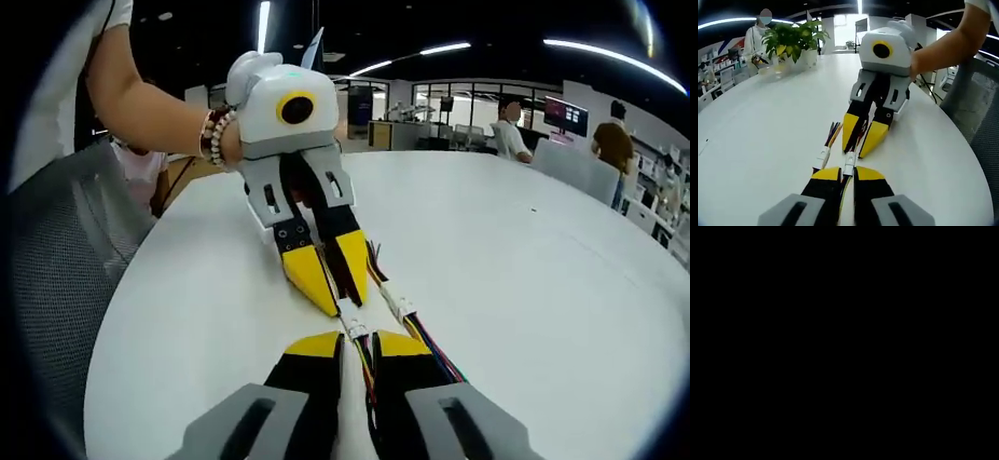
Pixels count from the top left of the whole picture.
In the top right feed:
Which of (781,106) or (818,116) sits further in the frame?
(781,106)

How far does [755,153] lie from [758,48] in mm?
1369

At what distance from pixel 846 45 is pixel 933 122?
4269mm

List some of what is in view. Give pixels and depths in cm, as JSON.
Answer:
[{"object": "spare white JST connector", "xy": [822, 156], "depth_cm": 13.5}, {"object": "white table", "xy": [755, 141], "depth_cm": 15.3}]

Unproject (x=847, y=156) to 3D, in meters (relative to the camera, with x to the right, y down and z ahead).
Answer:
(-0.001, 0.051, 0.135)

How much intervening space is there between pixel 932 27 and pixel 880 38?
580.1 centimetres

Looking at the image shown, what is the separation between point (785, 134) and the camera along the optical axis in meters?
0.174

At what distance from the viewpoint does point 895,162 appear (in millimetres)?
128

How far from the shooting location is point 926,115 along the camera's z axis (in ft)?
0.693

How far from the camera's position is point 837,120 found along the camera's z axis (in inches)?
8.07

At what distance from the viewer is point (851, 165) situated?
12.4 centimetres

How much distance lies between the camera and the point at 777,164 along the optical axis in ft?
0.404

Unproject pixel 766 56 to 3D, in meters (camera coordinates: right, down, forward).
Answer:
(-0.866, -0.591, 0.928)

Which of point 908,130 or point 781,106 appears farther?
point 781,106

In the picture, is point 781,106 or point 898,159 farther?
point 781,106

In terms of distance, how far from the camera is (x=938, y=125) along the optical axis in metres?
0.181

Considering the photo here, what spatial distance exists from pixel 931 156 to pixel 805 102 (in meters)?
0.269

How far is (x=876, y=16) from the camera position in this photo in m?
3.837
